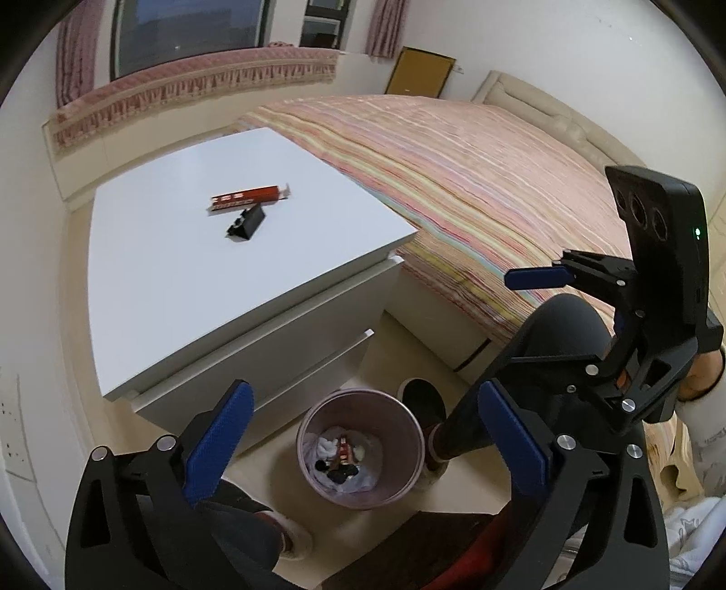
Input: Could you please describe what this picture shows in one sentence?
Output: A wide-angle view of a bedroom shows a white cabinet with a red item and a small black object on top, a round bin on the floor, a bed with a striped cover, and black and blue grippers in the foreground.
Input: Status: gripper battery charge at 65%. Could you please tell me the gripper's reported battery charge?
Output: 65%
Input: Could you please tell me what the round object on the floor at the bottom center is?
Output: A trash bin
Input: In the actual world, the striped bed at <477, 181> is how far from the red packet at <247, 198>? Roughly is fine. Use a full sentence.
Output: The Euclidean distance from the striped bed at <477, 181> to the red packet at <247, 198> measures 57cm.
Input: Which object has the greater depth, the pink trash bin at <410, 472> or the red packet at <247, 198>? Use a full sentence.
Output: Of the pair the pink trash bin at <410, 472> and the red packet at <247, 198>, the one farther out is the pink trash bin.
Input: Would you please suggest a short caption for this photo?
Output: Grippers at work in a bedroom
